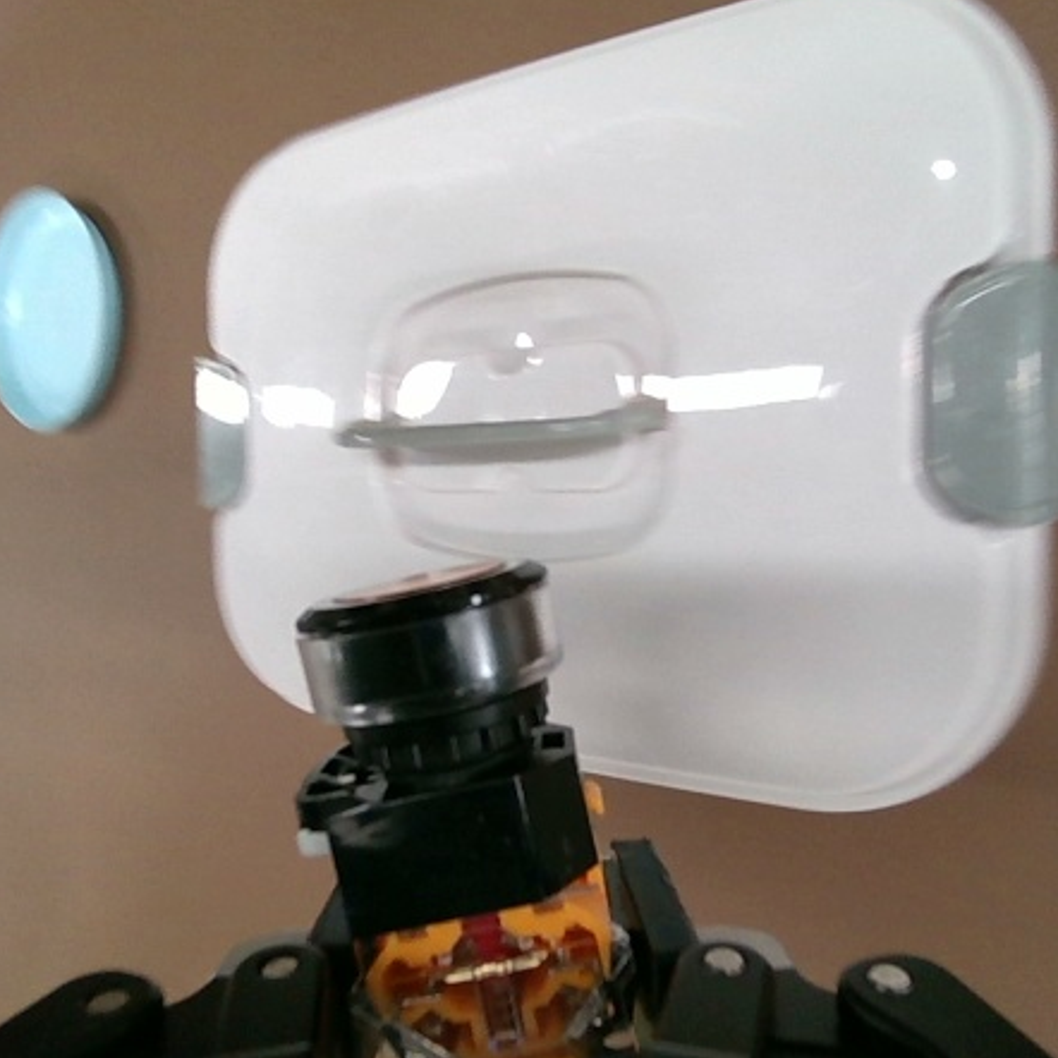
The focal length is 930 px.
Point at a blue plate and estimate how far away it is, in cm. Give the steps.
Position in the image: (51, 305)
Opposite edges: (50, 190), (50, 432)
Apparent span = 432 - 190 = 242 px
Actual span ≈ 18.7 cm
Depth = focal length · actual span / apparent span = 930 · 18.7 / 242 = 71.9 cm
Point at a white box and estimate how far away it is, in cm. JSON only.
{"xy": [805, 257], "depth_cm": 25.9}
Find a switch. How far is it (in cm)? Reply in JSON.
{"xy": [446, 795], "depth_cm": 11.1}
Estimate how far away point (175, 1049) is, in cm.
10.8
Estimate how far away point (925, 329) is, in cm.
24.2
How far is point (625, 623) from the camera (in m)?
0.299
